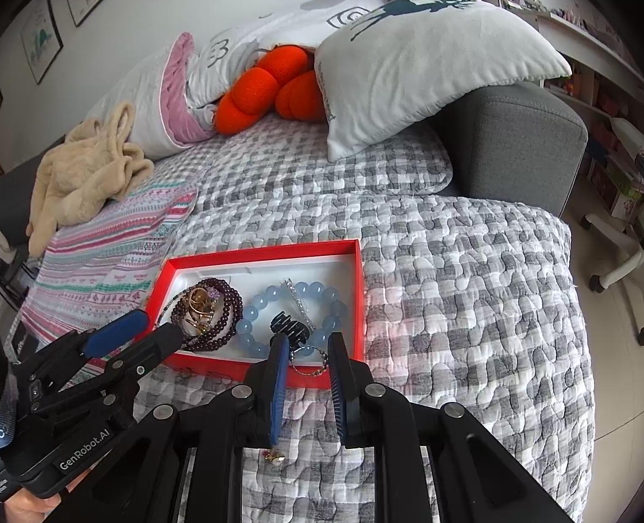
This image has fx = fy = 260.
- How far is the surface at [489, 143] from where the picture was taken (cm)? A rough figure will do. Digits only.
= 24
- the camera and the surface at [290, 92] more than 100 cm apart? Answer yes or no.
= No
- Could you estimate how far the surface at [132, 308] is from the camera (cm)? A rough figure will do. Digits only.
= 32
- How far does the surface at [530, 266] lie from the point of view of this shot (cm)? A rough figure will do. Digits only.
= 20
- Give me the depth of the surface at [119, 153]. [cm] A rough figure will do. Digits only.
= 58
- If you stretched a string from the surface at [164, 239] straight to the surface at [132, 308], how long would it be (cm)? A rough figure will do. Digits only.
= 15
